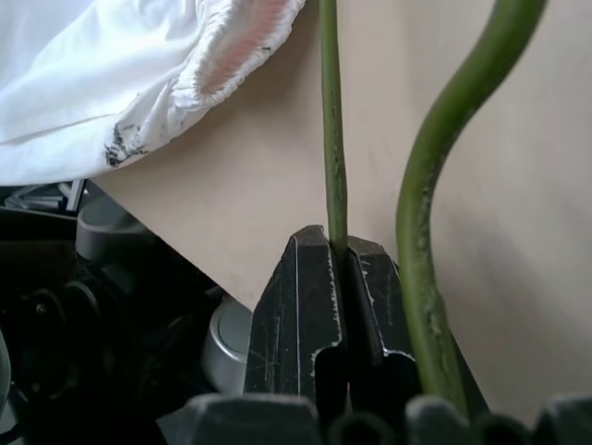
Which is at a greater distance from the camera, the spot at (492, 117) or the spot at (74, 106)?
The spot at (74, 106)

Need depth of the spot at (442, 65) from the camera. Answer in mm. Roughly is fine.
112 millimeters

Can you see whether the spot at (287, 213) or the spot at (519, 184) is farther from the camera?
The spot at (287, 213)

